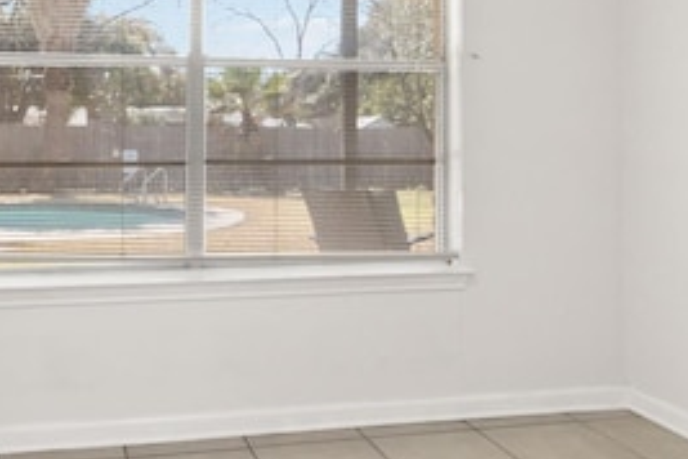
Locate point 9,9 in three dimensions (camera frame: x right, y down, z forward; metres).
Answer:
(-1.24, -0.81, 2.83)

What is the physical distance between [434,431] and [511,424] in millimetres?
338

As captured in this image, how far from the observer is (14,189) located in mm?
2903

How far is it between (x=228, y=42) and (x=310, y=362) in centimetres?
129

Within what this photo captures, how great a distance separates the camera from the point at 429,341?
3.41 m

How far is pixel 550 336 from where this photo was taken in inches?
141

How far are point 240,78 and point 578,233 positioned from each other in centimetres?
154

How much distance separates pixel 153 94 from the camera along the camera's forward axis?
3.05m

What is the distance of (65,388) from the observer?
9.65 ft

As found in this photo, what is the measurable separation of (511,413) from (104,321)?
5.57 ft

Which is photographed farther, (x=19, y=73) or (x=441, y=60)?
(x=441, y=60)

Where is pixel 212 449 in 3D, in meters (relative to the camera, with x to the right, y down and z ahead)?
(-0.49, 0.80, 3.02)

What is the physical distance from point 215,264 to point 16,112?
96cm

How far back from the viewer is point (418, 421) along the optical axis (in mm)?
3412

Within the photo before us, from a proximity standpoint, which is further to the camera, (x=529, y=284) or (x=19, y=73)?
(x=529, y=284)

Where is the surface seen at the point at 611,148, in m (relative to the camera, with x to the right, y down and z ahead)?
(1.09, -0.35, 3.61)

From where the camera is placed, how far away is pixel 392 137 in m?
3.40

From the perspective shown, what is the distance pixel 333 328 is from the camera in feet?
10.7

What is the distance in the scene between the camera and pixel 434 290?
3.40 m

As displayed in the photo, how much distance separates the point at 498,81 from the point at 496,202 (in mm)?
491

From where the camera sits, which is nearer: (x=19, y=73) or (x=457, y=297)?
(x=19, y=73)
